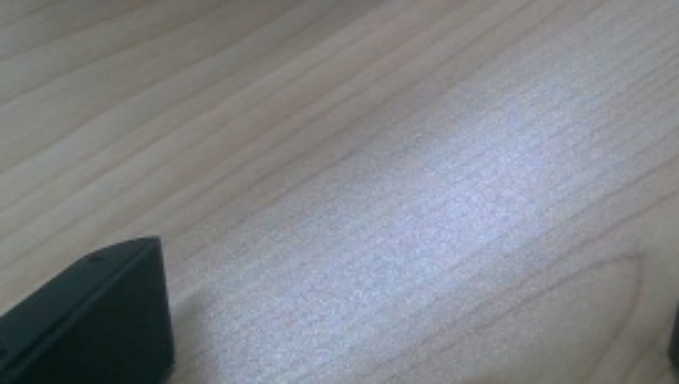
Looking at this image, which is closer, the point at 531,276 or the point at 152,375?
the point at 152,375

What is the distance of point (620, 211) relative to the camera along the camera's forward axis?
128mm

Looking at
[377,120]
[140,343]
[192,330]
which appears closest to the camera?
[140,343]

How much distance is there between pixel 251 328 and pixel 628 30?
0.14 meters

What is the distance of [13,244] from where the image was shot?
0.13 metres

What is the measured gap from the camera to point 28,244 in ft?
0.43

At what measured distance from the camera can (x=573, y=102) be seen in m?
0.15

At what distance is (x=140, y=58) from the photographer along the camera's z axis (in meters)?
0.16

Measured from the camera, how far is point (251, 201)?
5.28 inches

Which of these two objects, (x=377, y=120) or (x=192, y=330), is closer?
(x=192, y=330)

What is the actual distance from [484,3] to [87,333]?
14.6cm

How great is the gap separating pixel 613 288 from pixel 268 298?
7.8 cm

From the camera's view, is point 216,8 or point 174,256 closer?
point 174,256

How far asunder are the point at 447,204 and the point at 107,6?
121 millimetres

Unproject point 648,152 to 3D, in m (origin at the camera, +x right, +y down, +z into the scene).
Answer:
(0.081, -0.010, 0.137)

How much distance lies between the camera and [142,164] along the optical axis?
0.14 meters

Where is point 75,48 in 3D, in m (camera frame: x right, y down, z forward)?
(-0.076, -0.041, 0.164)

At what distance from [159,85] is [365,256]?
0.08 metres

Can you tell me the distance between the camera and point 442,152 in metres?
0.14

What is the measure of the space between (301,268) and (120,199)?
0.161 ft

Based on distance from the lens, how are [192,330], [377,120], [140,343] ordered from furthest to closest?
[377,120] → [192,330] → [140,343]

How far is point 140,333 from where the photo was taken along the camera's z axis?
0.08 m

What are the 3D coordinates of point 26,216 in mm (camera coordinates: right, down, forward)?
(-76, 6, 136)
